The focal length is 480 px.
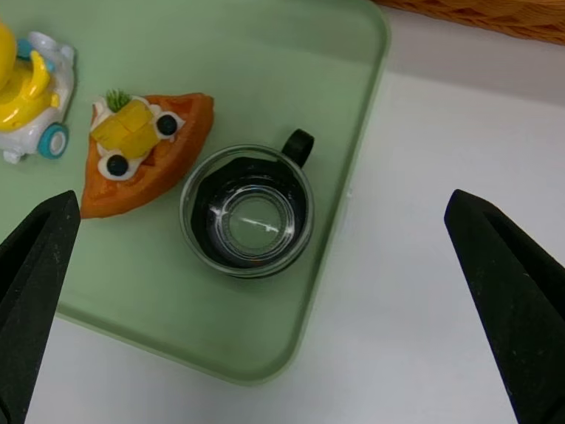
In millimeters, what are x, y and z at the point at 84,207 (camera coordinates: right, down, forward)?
(-129, -3, 298)

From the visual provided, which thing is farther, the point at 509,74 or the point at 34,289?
the point at 509,74

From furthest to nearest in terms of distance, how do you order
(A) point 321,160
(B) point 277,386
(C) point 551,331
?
(A) point 321,160, (B) point 277,386, (C) point 551,331

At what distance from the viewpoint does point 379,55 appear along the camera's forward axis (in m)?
0.34

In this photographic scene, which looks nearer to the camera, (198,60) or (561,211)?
(561,211)

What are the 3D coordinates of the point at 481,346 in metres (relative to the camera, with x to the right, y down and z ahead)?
(0.117, 0.081, 0.300)

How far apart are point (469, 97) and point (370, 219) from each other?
4.07 inches

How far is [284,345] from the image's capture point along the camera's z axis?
0.30 m

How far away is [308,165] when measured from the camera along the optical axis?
327mm

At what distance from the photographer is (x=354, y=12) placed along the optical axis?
345mm

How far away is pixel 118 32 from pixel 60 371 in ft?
0.83

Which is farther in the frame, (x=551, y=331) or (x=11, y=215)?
(x=11, y=215)

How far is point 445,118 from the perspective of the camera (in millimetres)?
330

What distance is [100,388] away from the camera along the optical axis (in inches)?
11.99

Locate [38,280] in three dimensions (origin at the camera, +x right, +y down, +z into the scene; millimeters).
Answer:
(-47, 13, 87)

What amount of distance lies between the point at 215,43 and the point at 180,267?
16.5cm

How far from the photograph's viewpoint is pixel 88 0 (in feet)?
1.20

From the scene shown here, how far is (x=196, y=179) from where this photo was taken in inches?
10.89

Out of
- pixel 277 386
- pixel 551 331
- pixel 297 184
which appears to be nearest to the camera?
pixel 551 331

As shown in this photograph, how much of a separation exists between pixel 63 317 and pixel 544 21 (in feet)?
1.18

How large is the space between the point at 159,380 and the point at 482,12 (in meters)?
0.31

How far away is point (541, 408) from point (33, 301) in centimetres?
9.2

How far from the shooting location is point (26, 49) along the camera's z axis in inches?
11.87
